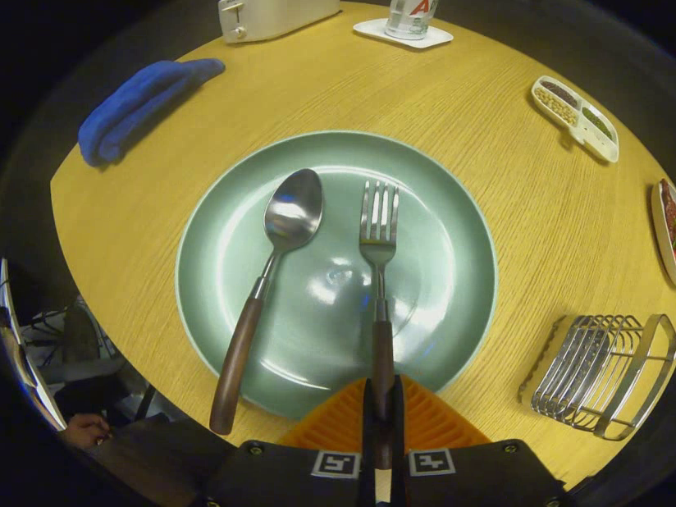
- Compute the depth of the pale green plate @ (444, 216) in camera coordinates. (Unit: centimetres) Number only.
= 17.3
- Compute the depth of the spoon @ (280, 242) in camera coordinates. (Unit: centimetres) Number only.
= 17.2
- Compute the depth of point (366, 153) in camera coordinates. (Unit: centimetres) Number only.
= 18.2
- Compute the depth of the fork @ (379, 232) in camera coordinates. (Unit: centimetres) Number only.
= 17.5
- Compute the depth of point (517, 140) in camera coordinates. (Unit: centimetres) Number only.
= 20.2
